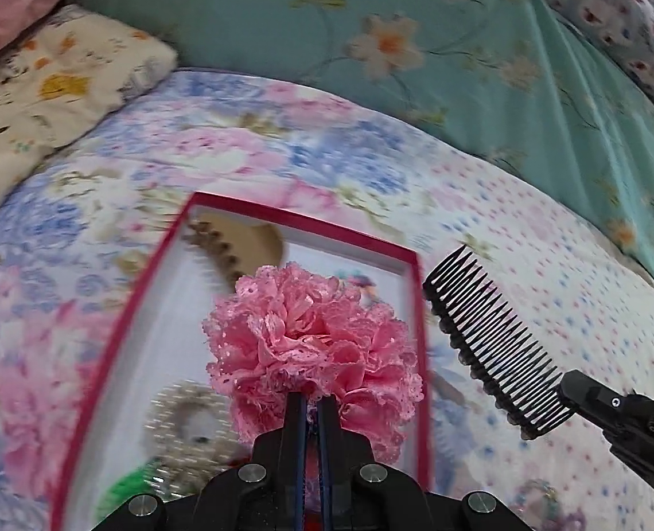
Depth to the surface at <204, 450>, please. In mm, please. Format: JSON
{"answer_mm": 166}
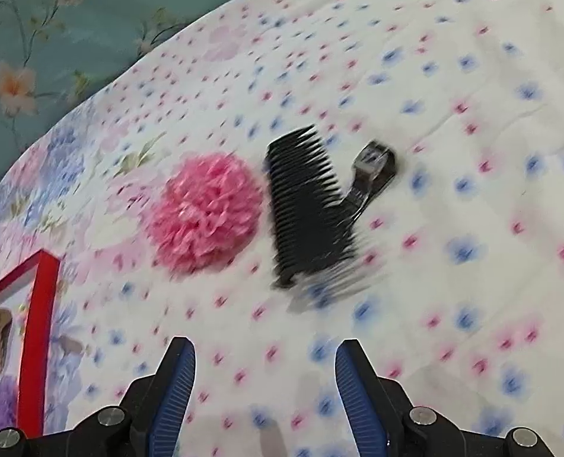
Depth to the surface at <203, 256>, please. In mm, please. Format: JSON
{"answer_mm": 241}
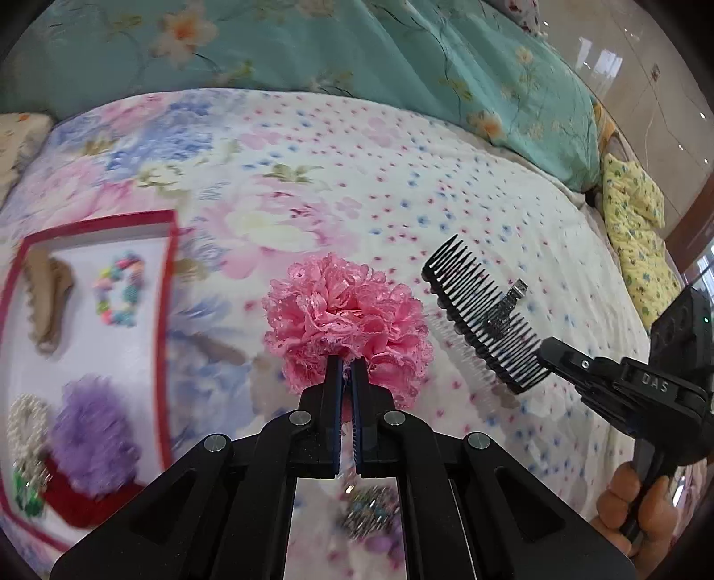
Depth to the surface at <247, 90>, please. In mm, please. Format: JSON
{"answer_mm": 308}
